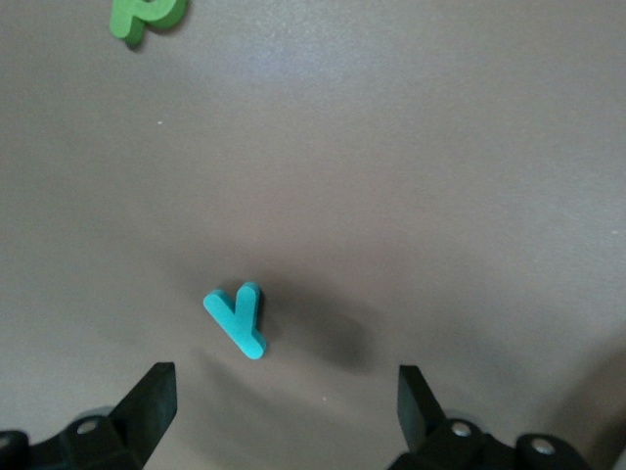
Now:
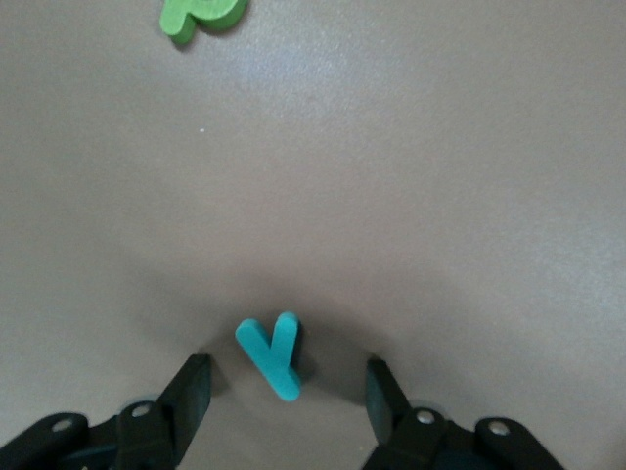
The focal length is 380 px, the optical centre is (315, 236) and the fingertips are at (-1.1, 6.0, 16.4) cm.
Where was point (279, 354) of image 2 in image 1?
[242, 319]
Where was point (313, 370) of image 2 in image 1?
[279, 332]
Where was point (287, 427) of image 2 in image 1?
[254, 380]
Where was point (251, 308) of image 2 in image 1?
[218, 277]
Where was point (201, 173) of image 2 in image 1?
[162, 162]
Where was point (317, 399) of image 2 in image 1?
[284, 356]
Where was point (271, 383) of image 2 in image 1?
[237, 343]
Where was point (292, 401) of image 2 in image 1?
[258, 359]
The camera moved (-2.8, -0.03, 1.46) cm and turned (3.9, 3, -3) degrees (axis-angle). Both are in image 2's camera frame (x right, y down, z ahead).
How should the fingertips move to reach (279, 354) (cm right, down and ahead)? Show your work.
Match in image 1: (242, 319)
Lens distortion: small
Without the rotation = (242, 319) rotated by (-3.9, -3, 3) degrees = (215, 343)
Shift in x = 215 − 279 = -64 px
Pixels from centre = 215 − 315 = -100 px
Depth = (focal length × move right − pixels from centre × move ahead) ÷ shift = (380 × (-2.8) − (-100) × 1.46) ÷ (-64) = (-1064 − (-146)) ÷ (-64) = -918 ÷ (-64) = 14.3 cm
Right of the camera = (x − centre x) × depth ÷ focal length = (279 − 315) × 14.3 ÷ 380 = -1.4 cm
Down from the camera = (y − centre y) × depth ÷ focal length = (354 − 236) × 14.3 ÷ 380 = 4.4 cm
From the fingertips = (right, down, depth) − fingertips = (-1.4, 4.4, 14.3) − (-1.1, 6.0, 16.4) = (-0.3, -1.6, -2.1) cm
Between the fingers? maybe
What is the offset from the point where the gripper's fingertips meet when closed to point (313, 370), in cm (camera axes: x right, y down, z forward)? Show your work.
Match in image 1: (279, 332)
Lens distortion: small
Without the rotation = (279, 332) rotated by (-3.9, -3, 3) degrees = (252, 358)
Shift in x = 252 − 313 = -61 px
Pixels from centre = 252 − 315 = -63 px
Depth = (focal length × move right − pixels from centre × move ahead) ÷ shift = (380 × (-2.8) − (-63) × 1.46) ÷ (-61) = (-1064 − (-91.98)) ÷ (-61) = -972.02 ÷ (-61) = 15.9 cm
Right of the camera = (x − centre x) × depth ÷ focal length = (313 − 315) × 15.9 ÷ 380 = -0.1 cm
Down from the camera = (y − centre y) × depth ÷ focal length = (370 − 236) × 15.9 ÷ 380 = 5.6 cm
From the fingertips = (right, down, depth) − fingertips = (-0.1, 5.6, 15.9) − (-1.1, 6.0, 16.4) = (1.0, -0.4, -0.5) cm
Between the fingers? yes
